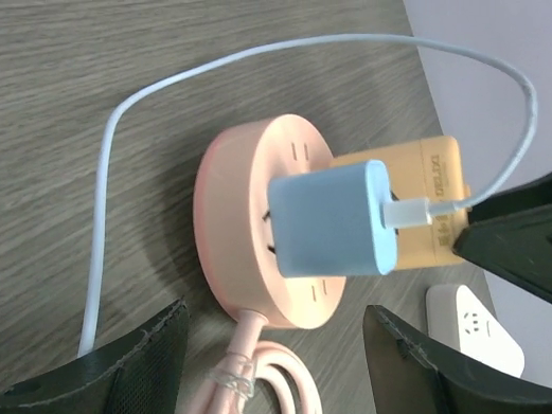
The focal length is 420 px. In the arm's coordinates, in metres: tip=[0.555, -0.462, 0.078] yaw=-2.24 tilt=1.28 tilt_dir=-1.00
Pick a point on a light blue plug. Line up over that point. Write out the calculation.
Light blue plug: at (331, 233)
Spot straight below the gripper: (190, 317)
Offset right in the picture: about 0.009 m
Offset up in the picture: about 0.026 m
Picture right, in the arm's axes = (cos(yaw), sin(yaw)) = (cos(-2.24), sin(-2.24)) = (-0.620, -0.784)
Picture up, in the arm's axes = (-sin(yaw), cos(yaw)) = (0.784, -0.620)
Move = offset right * picture right + offset up * picture up = 0.009 * (-0.620, -0.784) + 0.026 * (0.784, -0.620) = (0.015, -0.023) m
New position = tip + move = (0.555, -0.462) + (0.015, -0.023) = (0.570, -0.485) m
Distance to move = sqrt(0.015^2 + (-0.023)^2) = 0.027 m
Lined up before moving (within 0.02 m)? 0.027 >= 0.02, so no
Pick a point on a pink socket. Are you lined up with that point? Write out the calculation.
Pink socket: at (255, 153)
Spot straight below the gripper: (190, 317)
Offset right in the picture: about -0.010 m, after correcting for the viewing angle (in raw pixels, the point is right of the landing spot)
Offset up in the picture: about 0.059 m
Picture right, in the arm's axes = (cos(yaw), sin(yaw)) = (cos(-2.24), sin(-2.24)) = (-0.620, -0.784)
Picture up, in the arm's axes = (-sin(yaw), cos(yaw)) = (0.784, -0.620)
Move = offset right * picture right + offset up * picture up = -0.010 * (-0.620, -0.784) + 0.059 * (0.784, -0.620) = (0.052, -0.029) m
New position = tip + move = (0.555, -0.462) + (0.052, -0.029) = (0.607, -0.491) m
Distance to move = sqrt(0.052^2 + (-0.029)^2) = 0.060 m
Lined up (within 0.02 m)? 0.060 >= 0.02, so no
